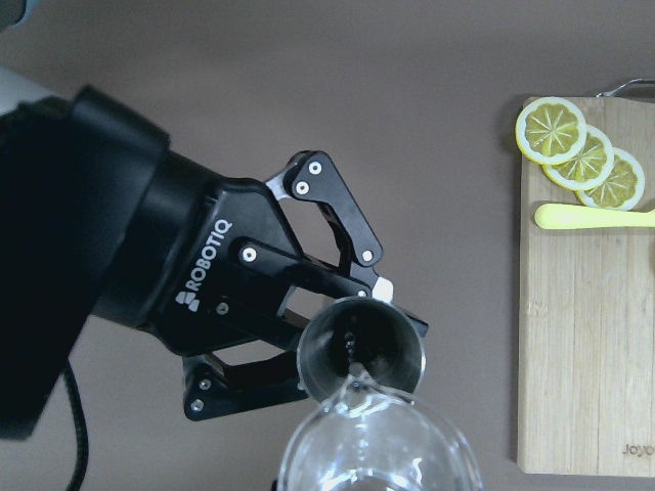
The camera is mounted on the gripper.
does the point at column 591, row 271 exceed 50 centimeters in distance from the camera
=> no
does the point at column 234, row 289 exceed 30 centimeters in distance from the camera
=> no
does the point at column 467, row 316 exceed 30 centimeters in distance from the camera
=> yes
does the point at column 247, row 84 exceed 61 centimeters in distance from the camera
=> no
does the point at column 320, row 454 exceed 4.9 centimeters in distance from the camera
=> yes
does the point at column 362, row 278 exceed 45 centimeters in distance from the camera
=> no
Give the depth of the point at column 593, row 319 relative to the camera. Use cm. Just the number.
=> 41
